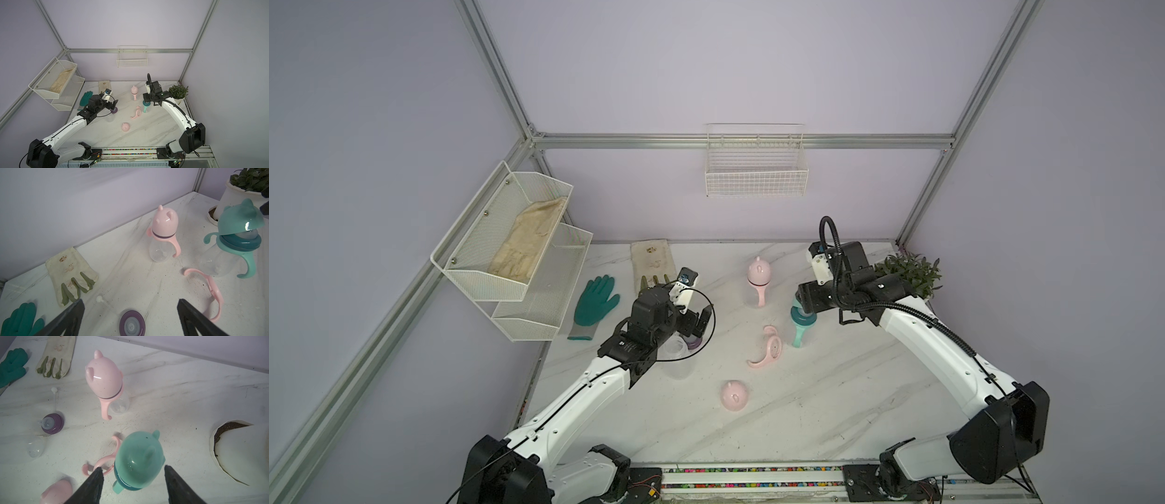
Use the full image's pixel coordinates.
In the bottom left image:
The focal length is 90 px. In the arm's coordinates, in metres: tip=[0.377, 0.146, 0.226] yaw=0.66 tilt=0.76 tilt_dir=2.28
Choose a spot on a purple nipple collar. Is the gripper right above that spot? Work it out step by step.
Purple nipple collar: pixel (52, 424)
Going straight down, the gripper lands at: (136, 456)
Offset right in the image ≈ -0.275 m
Offset up in the image ≈ 0.091 m
Image right, in the arm's axes = (cos(yaw), sin(yaw)) = (cos(0.66), sin(0.66)) = (0.790, 0.613)
Image up, in the arm's axes = (-sin(yaw), cos(yaw)) = (-0.613, 0.790)
Move = offset right · image right + offset up · image up = -0.275 · (0.790, 0.613) + 0.091 · (-0.613, 0.790) = (-0.273, -0.097) m
New position = tip + move = (0.377, 0.146) + (-0.273, -0.097) = (0.104, 0.049) m
Distance to move = √((-0.273)² + (-0.097)²) = 0.290 m
Lined up (within 0.02 m)? 0.290 ≥ 0.02, so no
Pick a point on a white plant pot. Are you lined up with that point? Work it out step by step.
White plant pot: pixel (240, 455)
Going straight down, the gripper lands at: (136, 456)
Offset right in the image ≈ 0.229 m
Offset up in the image ≈ 0.010 m
Image right, in the arm's axes = (cos(yaw), sin(yaw)) = (cos(0.66), sin(0.66)) = (0.790, 0.613)
Image up, in the arm's axes = (-sin(yaw), cos(yaw)) = (-0.613, 0.790)
Move = offset right · image right + offset up · image up = 0.229 · (0.790, 0.613) + 0.010 · (-0.613, 0.790) = (0.175, 0.148) m
New position = tip + move = (0.377, 0.146) + (0.175, 0.148) = (0.552, 0.294) m
Distance to move = √(0.175² + 0.148²) = 0.229 m
Lined up (within 0.02 m)? 0.229 ≥ 0.02, so no
